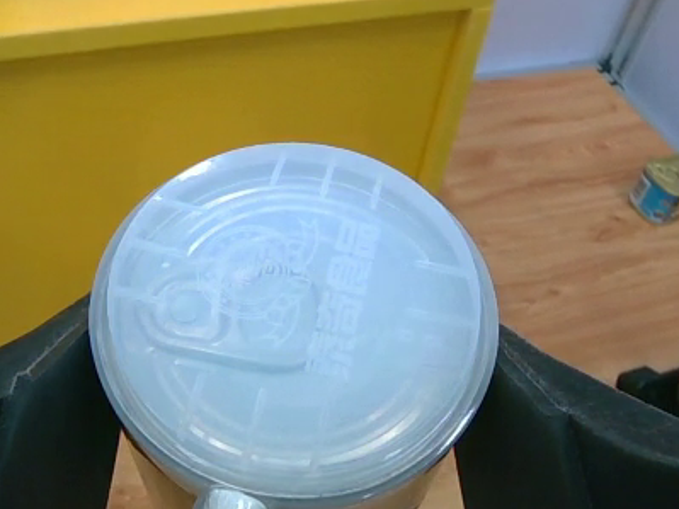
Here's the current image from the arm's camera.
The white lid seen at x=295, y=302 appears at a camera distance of 4 in.
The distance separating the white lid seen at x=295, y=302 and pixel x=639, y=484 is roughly 2 in.
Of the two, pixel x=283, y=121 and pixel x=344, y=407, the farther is pixel x=283, y=121.
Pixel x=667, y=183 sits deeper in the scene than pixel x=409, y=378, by 24 in.
